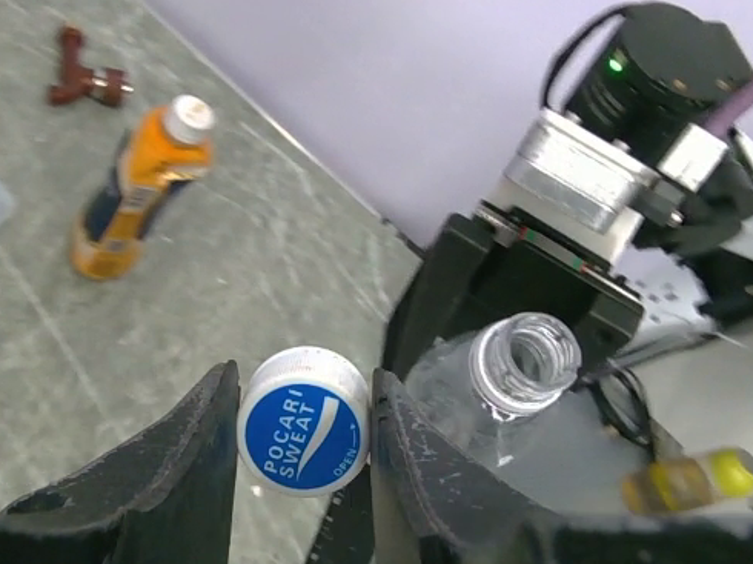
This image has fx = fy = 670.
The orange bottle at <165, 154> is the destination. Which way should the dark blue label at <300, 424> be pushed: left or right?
Left.
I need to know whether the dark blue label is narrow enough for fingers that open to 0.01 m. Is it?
Nope.
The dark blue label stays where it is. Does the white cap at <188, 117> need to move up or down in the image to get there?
Down.
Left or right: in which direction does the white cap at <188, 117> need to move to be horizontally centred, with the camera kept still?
Right.
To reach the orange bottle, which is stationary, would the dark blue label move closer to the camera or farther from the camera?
Farther.
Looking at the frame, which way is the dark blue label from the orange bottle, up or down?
Down.
